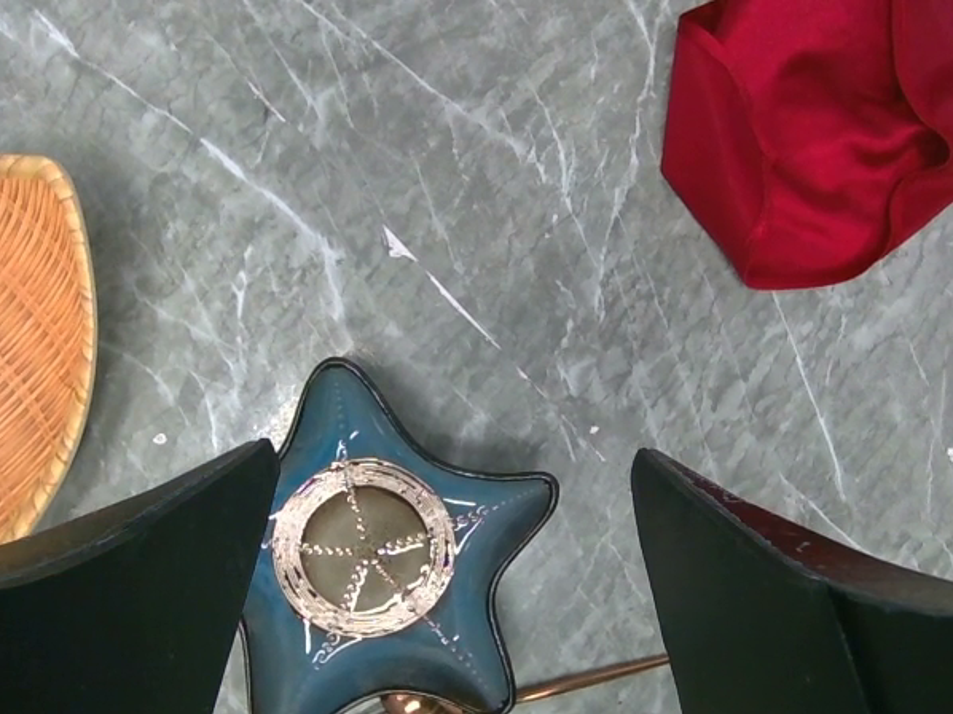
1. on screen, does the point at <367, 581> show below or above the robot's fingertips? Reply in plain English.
In the photo, the point at <367, 581> is below the robot's fingertips.
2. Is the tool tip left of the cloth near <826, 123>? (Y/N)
Y
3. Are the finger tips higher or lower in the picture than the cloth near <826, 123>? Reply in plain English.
The finger tips are lower in the picture.
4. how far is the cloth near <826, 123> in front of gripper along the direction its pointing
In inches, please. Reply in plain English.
Looking down the gripper's axis, the fingertips are behind the cloth near <826, 123> by 11 in.
